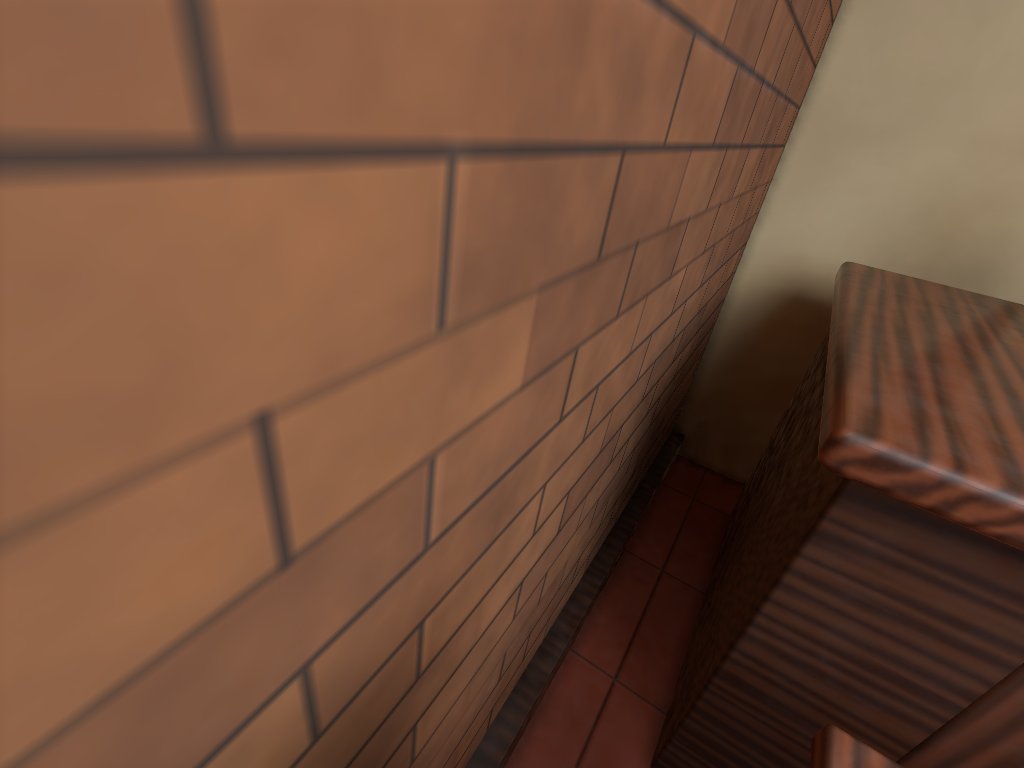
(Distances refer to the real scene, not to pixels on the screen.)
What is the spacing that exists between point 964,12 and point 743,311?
97.3 cm

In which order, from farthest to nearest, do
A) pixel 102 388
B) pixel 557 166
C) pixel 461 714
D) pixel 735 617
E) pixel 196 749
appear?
1. pixel 735 617
2. pixel 461 714
3. pixel 557 166
4. pixel 196 749
5. pixel 102 388

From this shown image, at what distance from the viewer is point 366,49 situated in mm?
193

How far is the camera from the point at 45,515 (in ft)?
0.524

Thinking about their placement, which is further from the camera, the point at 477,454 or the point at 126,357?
the point at 477,454

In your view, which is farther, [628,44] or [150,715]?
[628,44]

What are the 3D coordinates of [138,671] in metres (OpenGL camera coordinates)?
(-0.169, -0.130, -0.216)

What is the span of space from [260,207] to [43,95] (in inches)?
2.52

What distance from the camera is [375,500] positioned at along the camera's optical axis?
326mm

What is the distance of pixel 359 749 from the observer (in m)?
0.475

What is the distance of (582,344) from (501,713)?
3.221ft

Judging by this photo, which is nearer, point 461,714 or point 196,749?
point 196,749

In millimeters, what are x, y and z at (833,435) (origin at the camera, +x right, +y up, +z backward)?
(413, -66, -611)

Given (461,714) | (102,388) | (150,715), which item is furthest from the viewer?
(461,714)

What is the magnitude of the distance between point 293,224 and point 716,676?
1.085 m

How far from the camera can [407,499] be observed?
1.190ft

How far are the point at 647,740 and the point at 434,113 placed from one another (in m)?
1.480

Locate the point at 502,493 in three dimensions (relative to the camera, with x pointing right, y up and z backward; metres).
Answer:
(-0.011, -0.125, -0.542)

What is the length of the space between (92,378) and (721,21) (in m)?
0.691

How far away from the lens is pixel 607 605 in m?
1.526

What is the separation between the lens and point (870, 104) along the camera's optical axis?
1447 mm

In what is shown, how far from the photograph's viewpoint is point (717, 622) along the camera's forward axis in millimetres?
1132

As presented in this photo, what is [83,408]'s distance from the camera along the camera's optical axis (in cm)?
15.7
